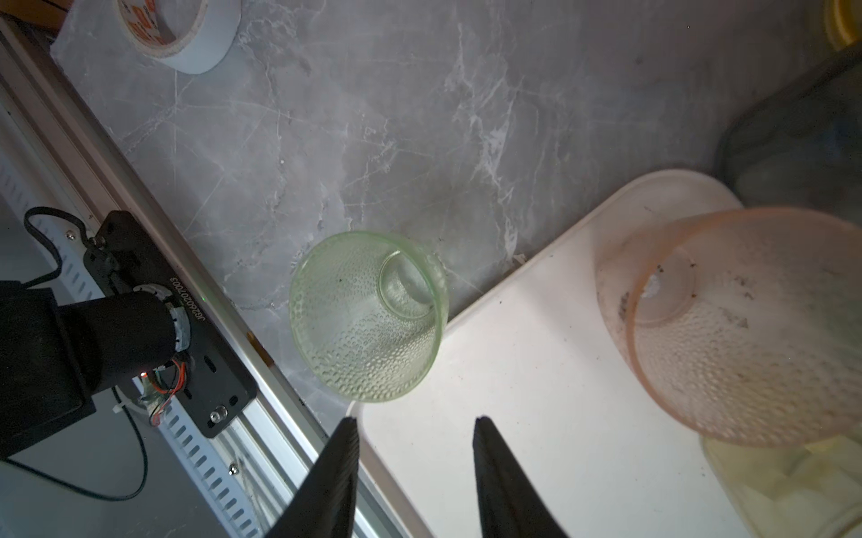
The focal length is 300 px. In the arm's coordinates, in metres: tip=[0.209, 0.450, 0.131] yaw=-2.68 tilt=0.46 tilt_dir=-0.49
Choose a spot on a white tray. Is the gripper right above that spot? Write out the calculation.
White tray: at (531, 366)
Where the gripper would land: (463, 325)
Gap right in the picture ~ 0.044 m
Gap up in the picture ~ -0.023 m
Picture right, in the arm's axes = (cos(yaw), sin(yaw)) = (cos(-2.68), sin(-2.68)) = (-0.895, -0.445)
Picture up, in the arm's axes = (-sin(yaw), cos(yaw)) = (0.445, -0.895)
Move = gap right * picture right + gap up * picture up = 0.044 * (-0.895, -0.445) + (-0.023) * (0.445, -0.895) = (-0.050, 0.001) m
Goal = tip + move = (0.209, 0.450) + (-0.050, 0.001) = (0.159, 0.451) m
Length of the move = sqrt((-0.050)**2 + 0.001**2) = 0.050 m
Lined up (within 0.02 m)? 0.050 >= 0.02, so no
